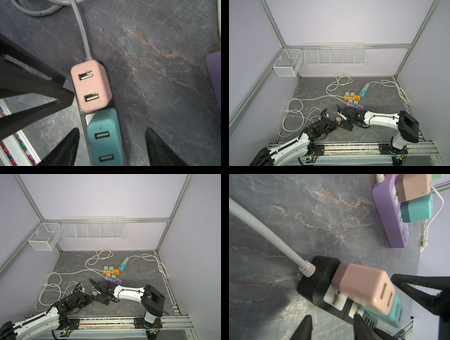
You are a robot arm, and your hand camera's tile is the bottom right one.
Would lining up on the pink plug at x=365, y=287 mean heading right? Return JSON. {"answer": true}
